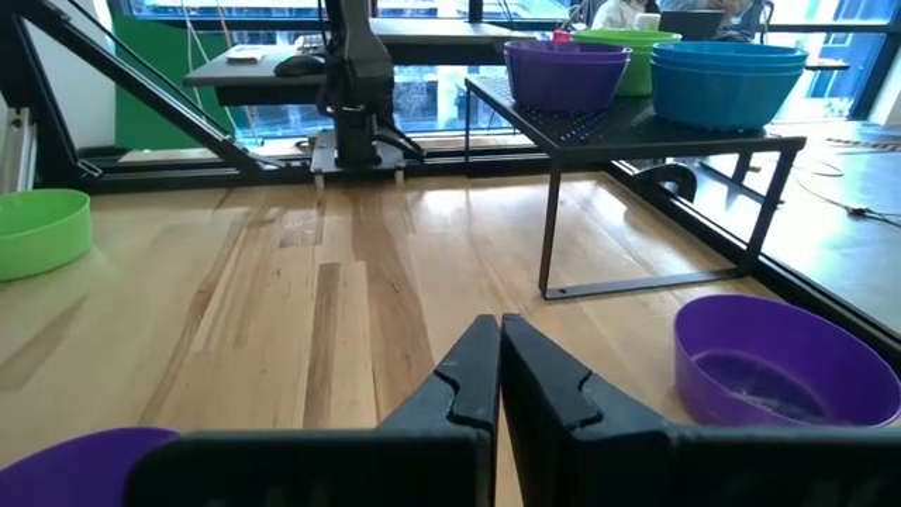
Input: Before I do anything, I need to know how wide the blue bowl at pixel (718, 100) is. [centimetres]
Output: 4.5cm
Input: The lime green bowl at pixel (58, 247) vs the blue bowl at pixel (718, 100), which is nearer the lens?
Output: the blue bowl
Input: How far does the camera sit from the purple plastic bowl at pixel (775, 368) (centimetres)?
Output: 32.1cm
